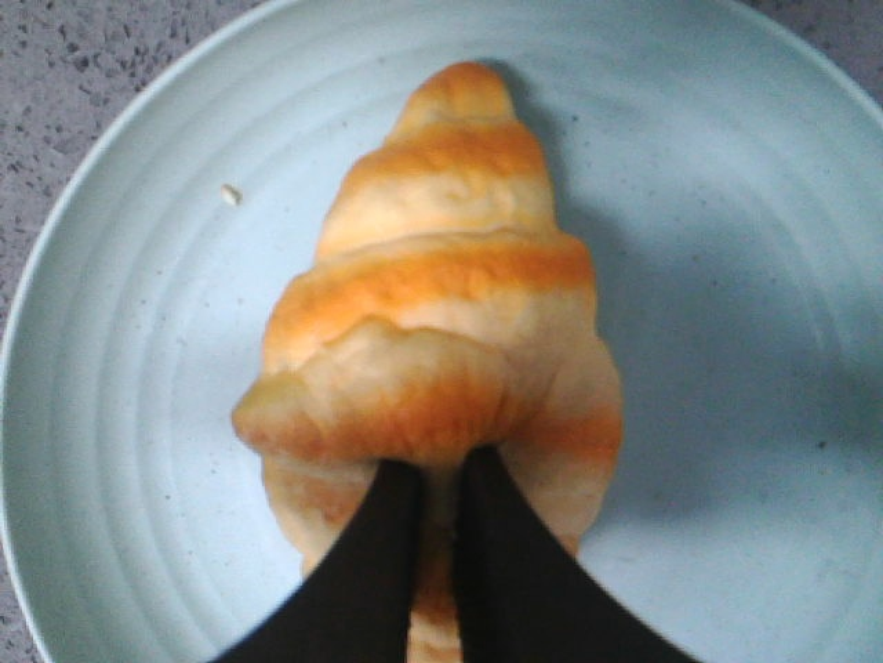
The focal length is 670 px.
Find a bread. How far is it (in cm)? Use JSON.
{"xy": [433, 337], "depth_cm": 11.6}
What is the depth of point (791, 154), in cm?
14.5
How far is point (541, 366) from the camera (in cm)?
12.2
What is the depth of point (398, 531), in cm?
8.7
